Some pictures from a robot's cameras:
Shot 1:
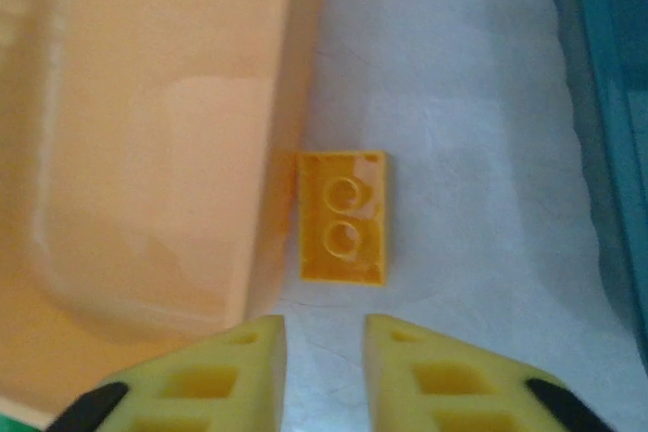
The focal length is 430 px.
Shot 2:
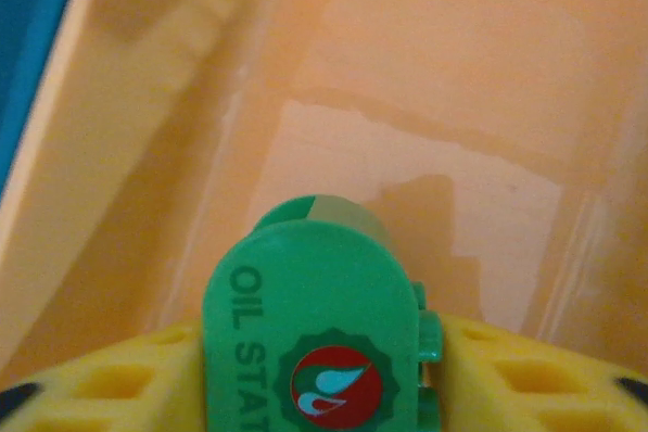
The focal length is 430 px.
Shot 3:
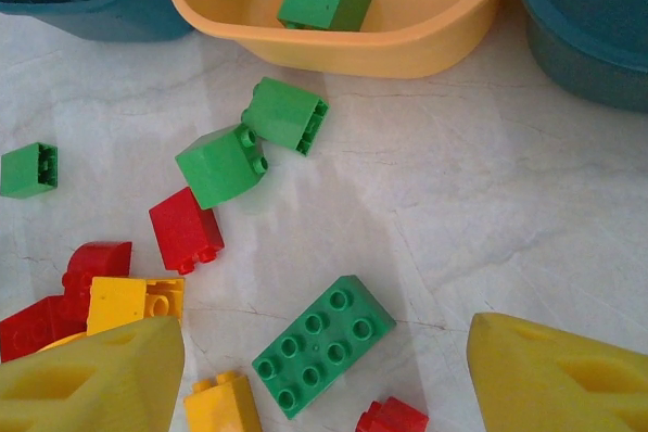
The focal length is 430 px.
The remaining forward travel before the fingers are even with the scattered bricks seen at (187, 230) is one hundred thirty millimetres.
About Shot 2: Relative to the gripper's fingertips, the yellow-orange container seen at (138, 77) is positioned fifty-two millimetres left, forty-four millimetres up and fifty-two millimetres forward.
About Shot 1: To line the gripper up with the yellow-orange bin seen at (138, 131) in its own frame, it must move two millimetres up.
